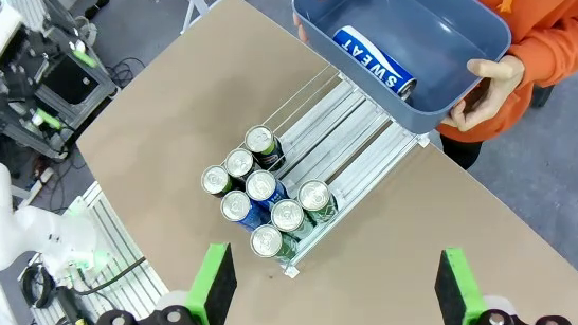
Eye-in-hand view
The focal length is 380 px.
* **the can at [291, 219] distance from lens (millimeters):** 589
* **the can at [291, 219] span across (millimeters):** 47
